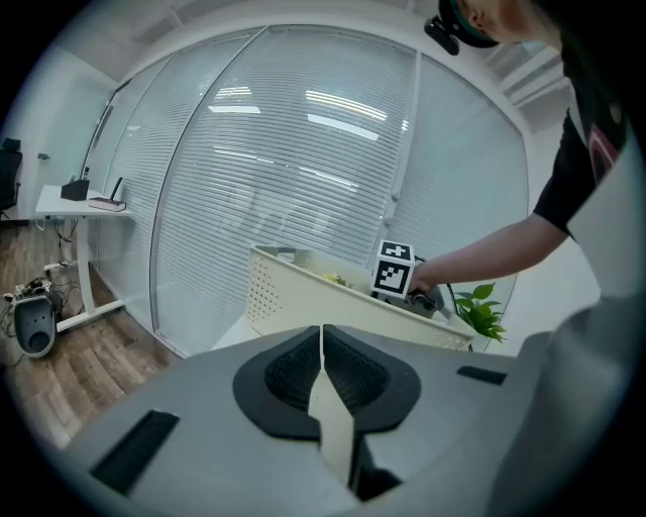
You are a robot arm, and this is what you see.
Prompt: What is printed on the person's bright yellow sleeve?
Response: The sleeve is black, not yellow.

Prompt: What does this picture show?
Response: A gripper's wide-angle view of a room with glass walls and blinds, where a person is reaching an arm toward a cream-coloured basket.

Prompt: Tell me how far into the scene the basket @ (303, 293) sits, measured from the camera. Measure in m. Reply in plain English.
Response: Around 0.191 metres.

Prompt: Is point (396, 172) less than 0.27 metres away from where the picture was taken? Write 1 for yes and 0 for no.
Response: 0

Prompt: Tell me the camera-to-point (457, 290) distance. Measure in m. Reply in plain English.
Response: It's 0.585 metres away.

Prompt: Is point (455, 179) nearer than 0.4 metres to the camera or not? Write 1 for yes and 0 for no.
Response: 0

